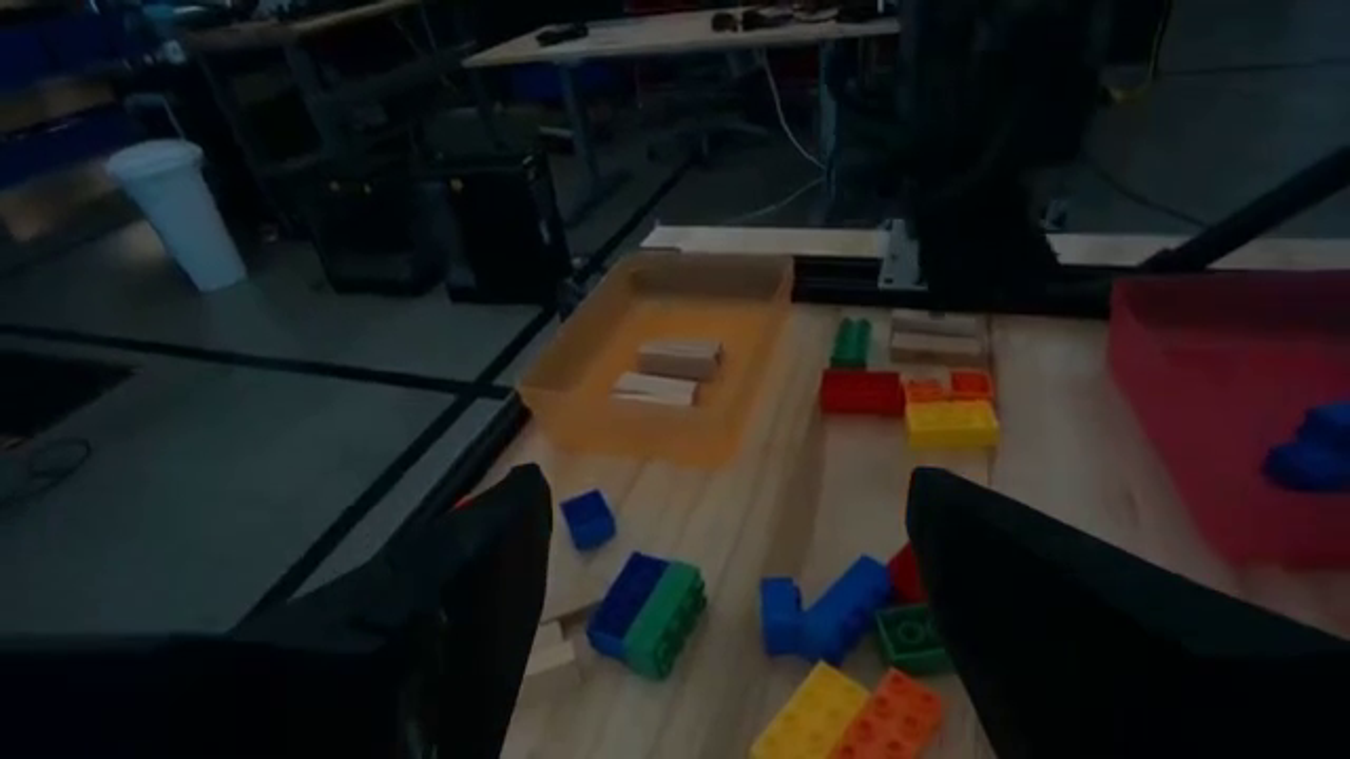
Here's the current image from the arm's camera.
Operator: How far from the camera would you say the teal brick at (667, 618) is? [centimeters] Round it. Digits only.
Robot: 40
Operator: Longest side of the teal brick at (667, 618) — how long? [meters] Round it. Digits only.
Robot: 0.07
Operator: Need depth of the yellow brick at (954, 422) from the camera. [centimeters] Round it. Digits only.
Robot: 52
